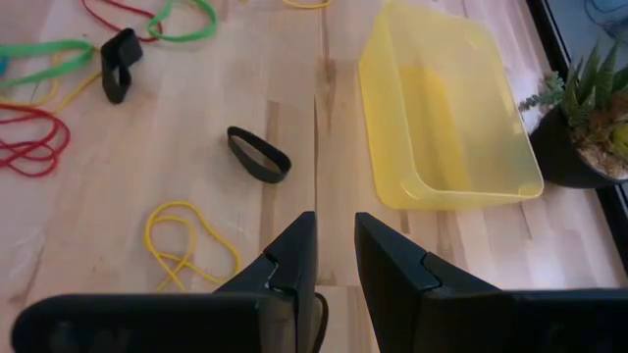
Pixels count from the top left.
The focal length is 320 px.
**What's the lateral misalignment of the small potted plant relative to the jaws?**
right by 250 mm

**How far do I need to slide sideways to line up with the translucent-yellow bin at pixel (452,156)?**
right by 132 mm

**how much further forward from the gripper tips to the translucent-yellow bin**
216 mm

**How much further along its pointing direction must the tool tip go to reach the level of the small potted plant?**
206 mm

